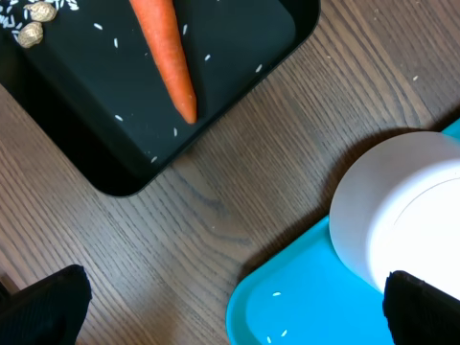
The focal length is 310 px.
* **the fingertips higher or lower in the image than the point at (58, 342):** higher
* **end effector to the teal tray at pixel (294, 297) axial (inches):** 4.2
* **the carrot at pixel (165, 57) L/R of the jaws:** left
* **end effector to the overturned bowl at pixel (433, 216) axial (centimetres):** 7.0
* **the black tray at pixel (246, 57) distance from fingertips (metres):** 0.173
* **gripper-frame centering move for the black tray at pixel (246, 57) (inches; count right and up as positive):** (0.3, 1.9)
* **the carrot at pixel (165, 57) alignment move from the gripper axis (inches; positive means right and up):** (-1.9, 2.0)
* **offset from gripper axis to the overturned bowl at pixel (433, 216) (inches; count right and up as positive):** (4.2, -0.9)
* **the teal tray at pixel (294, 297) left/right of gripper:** right
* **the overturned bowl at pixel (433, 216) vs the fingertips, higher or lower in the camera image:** higher
